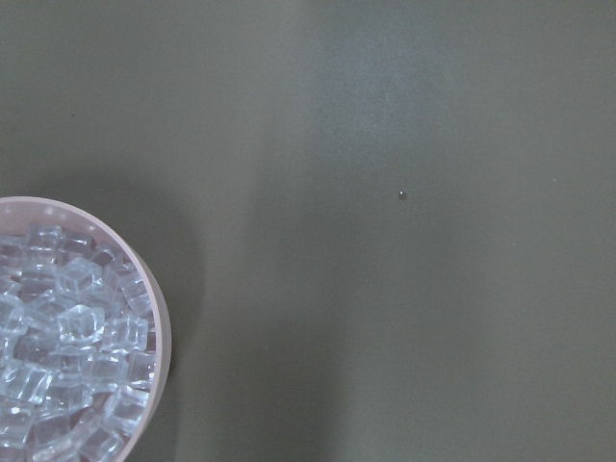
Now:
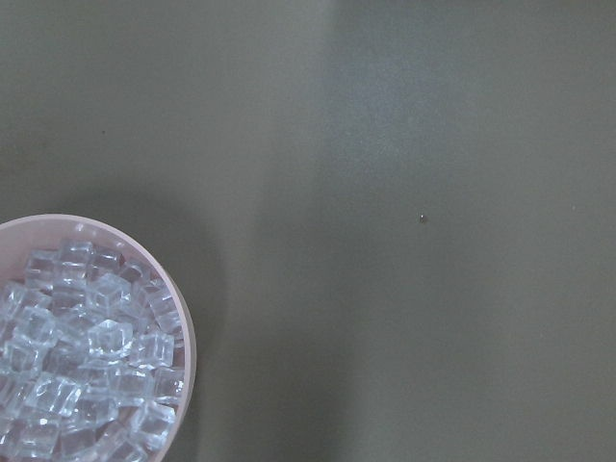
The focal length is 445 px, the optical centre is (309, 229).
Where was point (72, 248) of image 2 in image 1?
[41, 233]
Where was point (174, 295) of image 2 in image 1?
[144, 277]
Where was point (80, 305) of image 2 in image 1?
[50, 291]
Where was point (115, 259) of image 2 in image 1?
[86, 243]
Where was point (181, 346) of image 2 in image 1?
[154, 331]
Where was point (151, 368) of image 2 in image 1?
[125, 352]
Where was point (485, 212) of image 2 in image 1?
[465, 187]
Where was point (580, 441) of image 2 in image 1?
[563, 414]
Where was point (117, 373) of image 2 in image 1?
[90, 359]
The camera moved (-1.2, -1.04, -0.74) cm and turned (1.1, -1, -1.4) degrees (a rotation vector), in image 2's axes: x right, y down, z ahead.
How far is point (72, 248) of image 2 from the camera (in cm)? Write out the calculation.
In image 1: (41, 233)
Lens distortion: small
With the camera's turn undone = (41, 233) rotated by (-1.1, 1, 1.4) degrees = (51, 235)
Parallax in x = 51 - 72 = -21 px
Pixels from centre = 51 - 309 = -258 px
Depth = (focal length * move right - pixels from centre * move ahead) / parallax = (445 * (-1.2) - (-258) * (-0.74)) / (-21) = (-534 - 190.92) / (-21) = -724.92 / (-21) = 34.5 cm
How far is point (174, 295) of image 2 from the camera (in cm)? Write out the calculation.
In image 1: (144, 277)
Lens distortion: small
With the camera's turn undone = (144, 277) rotated by (-1.1, 1, 1.4) degrees = (151, 281)
Parallax in x = 151 - 174 = -23 px
Pixels from centre = 151 - 309 = -158 px
Depth = (focal length * move right - pixels from centre * move ahead) / parallax = (445 * (-1.2) - (-158) * (-0.74)) / (-23) = (-534 - 116.92) / (-23) = -650.92 / (-23) = 28.3 cm
